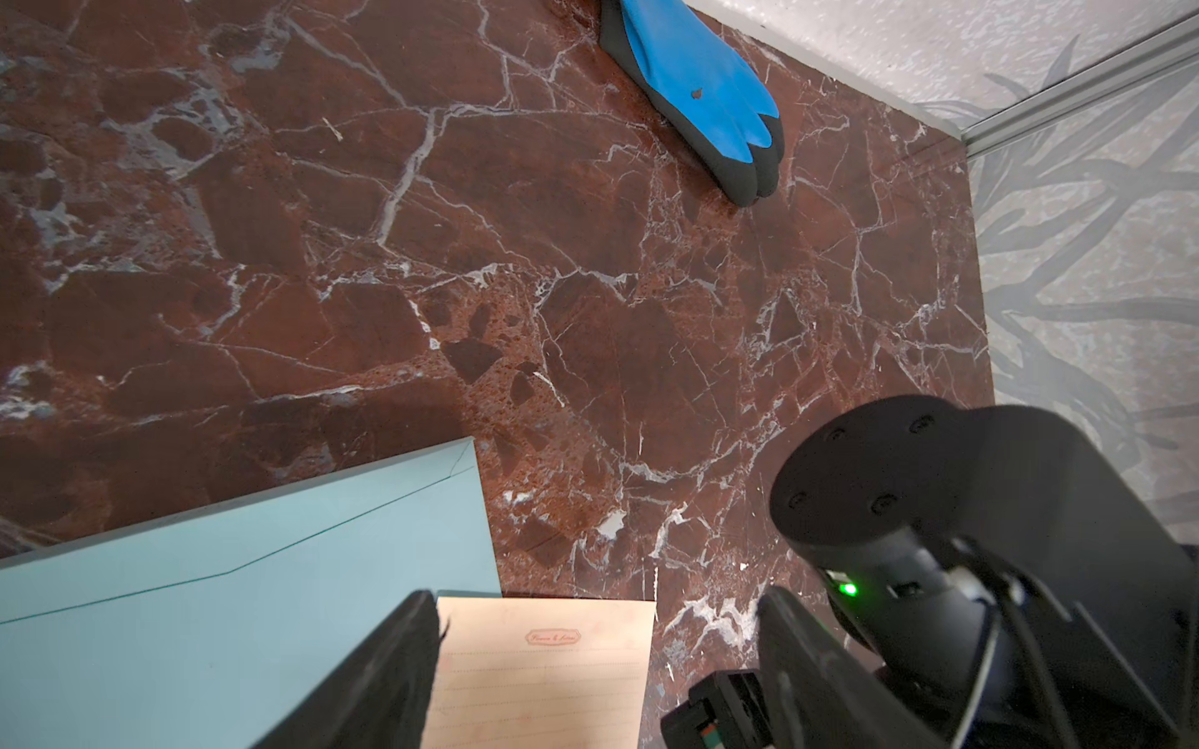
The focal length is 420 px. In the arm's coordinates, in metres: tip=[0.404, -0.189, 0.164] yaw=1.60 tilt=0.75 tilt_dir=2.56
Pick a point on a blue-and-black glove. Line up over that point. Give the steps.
Blue-and-black glove: at (707, 98)
Where the gripper would land: (466, 505)
Offset right in the image ≈ 0.154 m
Offset up in the image ≈ 0.258 m
Image right, in the arm's axes = (cos(yaw), sin(yaw)) = (cos(1.60), sin(1.60)) = (-0.029, 1.000)
Image up, in the arm's axes = (-sin(yaw), cos(yaw)) = (-1.000, -0.029)
Move = offset right · image right + offset up · image up = 0.154 · (-0.029, 1.000) + 0.258 · (-1.000, -0.029) = (-0.262, 0.147) m
Target = tip + move = (0.404, -0.189) + (-0.262, 0.147) = (0.142, -0.042) m
Length of the move = √((-0.262)² + 0.147²) = 0.300 m
Lined up to begin with (within 0.02 m)? 0.300 ≥ 0.02, so no
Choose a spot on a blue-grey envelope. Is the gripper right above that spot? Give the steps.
Blue-grey envelope: at (248, 603)
Where the gripper would land: (466, 505)
Offset right in the image ≈ -0.092 m
Offset up in the image ≈ -0.032 m
Image right, in the arm's axes = (cos(yaw), sin(yaw)) = (cos(1.60), sin(1.60)) = (-0.029, 1.000)
Image up, in the arm's axes = (-sin(yaw), cos(yaw)) = (-1.000, -0.029)
Move = offset right · image right + offset up · image up = -0.092 · (-0.029, 1.000) + (-0.032) · (-1.000, -0.029) = (0.035, -0.091) m
Target = tip + move = (0.404, -0.189) + (0.035, -0.091) = (0.439, -0.280) m
Length of the move = √(0.035² + (-0.091)²) = 0.097 m
Lined up (within 0.02 m)? 0.097 ≥ 0.02, so no
